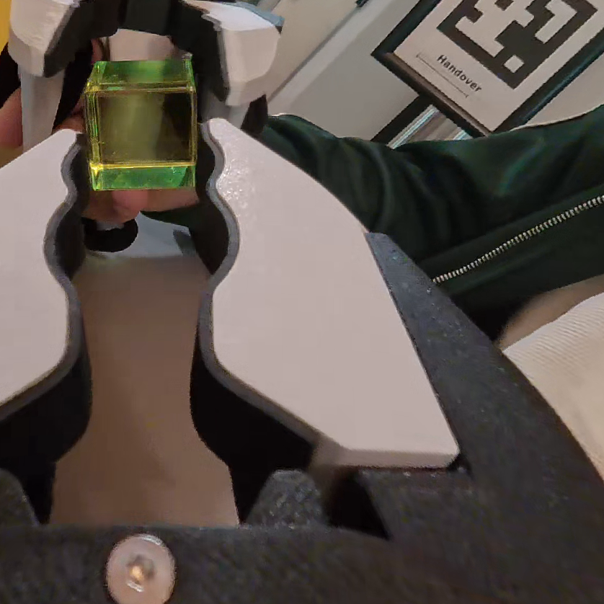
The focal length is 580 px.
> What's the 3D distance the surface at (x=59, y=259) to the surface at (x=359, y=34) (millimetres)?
Close to 3240 millimetres.
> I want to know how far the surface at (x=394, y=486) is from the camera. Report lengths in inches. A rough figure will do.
About 3 inches.
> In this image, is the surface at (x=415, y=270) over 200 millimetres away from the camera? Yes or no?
No.
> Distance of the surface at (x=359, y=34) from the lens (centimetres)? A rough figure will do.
Roughly 299 centimetres from the viewpoint.
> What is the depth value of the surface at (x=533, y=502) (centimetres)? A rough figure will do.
Estimated at 7 centimetres.
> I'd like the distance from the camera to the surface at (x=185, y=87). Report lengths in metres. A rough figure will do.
It's about 0.12 metres away.
